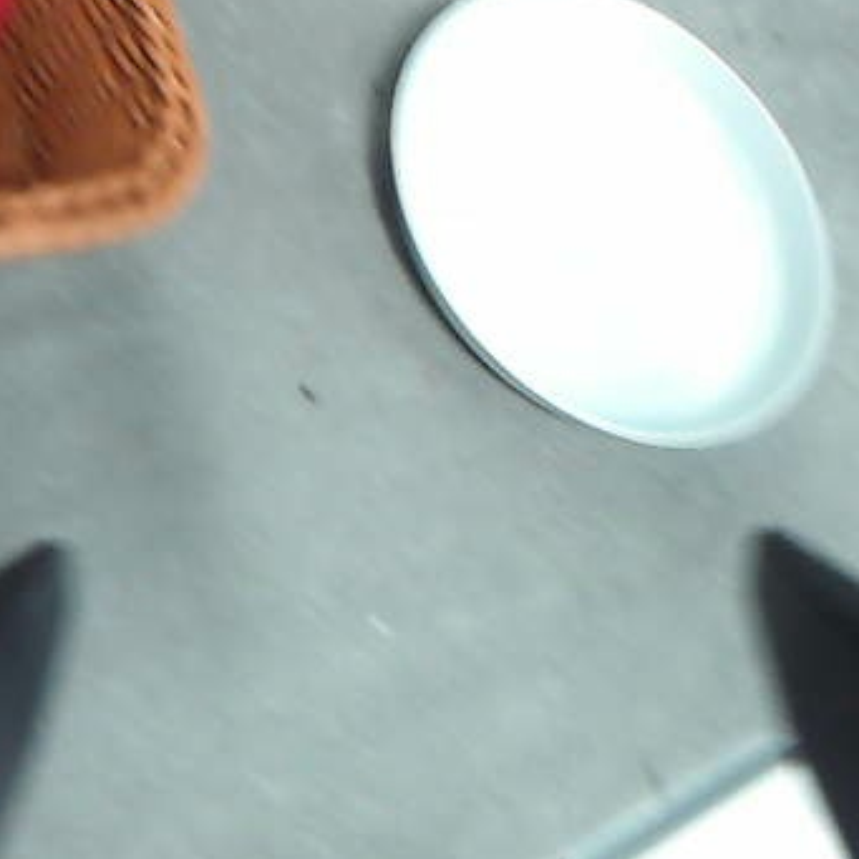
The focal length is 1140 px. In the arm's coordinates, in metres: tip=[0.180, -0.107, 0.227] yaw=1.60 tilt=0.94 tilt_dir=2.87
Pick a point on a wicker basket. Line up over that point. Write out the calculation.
Wicker basket: at (132, 64)
Spot straight below the gripper: (112, 792)
Error right in the picture ≈ -0.029 m
Error up in the picture ≈ 0.175 m
Picture right, in the arm's axes = (cos(yaw), sin(yaw)) = (cos(1.60), sin(1.60)) = (-0.029, 1.000)
Picture up, in the arm's axes = (-sin(yaw), cos(yaw)) = (-1.000, -0.029)
Move = error right * picture right + error up * picture up = -0.029 * (-0.029, 1.000) + 0.175 * (-1.000, -0.029) = (-0.174, -0.034) m
Goal = tip + move = (0.180, -0.107) + (-0.174, -0.034) = (0.006, -0.141) m
Distance to move = sqrt((-0.174)^2 + (-0.034)^2) = 0.177 m
Already lined up (within 0.02 m)? 0.177 >= 0.02, so no
